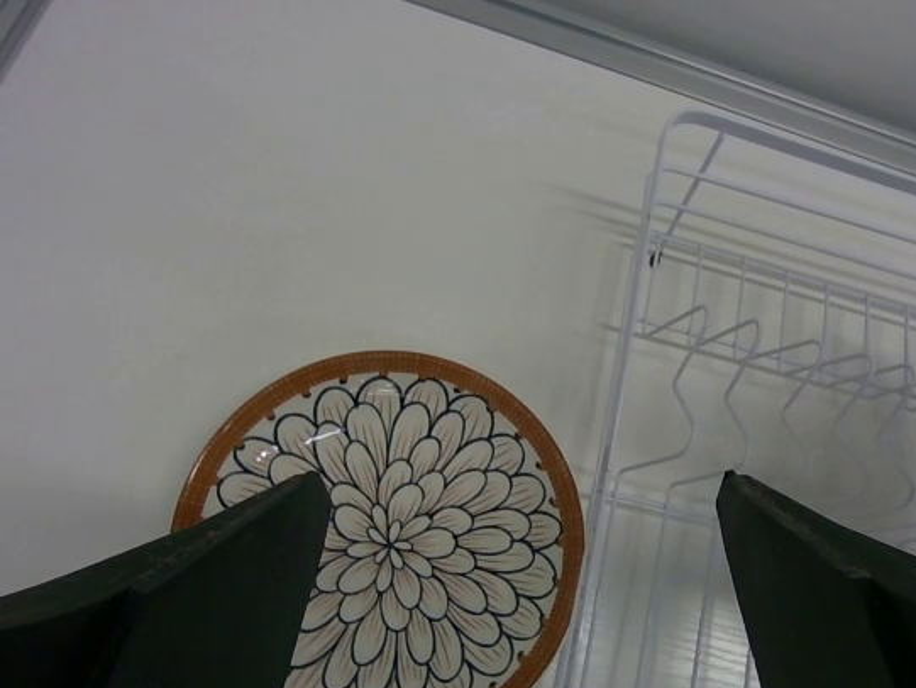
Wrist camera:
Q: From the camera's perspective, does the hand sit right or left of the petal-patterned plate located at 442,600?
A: right
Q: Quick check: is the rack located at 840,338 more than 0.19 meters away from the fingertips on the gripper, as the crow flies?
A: yes
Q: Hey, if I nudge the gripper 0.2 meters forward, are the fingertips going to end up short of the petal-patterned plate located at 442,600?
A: no
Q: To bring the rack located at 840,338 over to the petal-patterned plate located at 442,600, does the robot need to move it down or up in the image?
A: down
